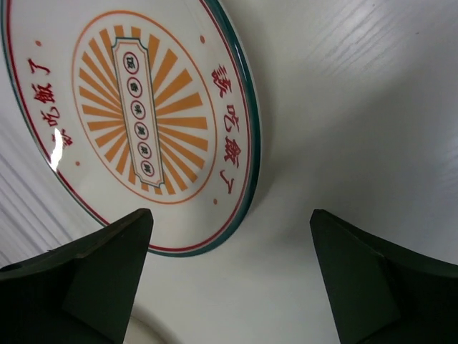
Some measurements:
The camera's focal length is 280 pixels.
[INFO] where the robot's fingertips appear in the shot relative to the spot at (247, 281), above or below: Above.
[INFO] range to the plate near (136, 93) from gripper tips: 10 centimeters.
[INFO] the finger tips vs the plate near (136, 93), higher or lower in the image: Lower.
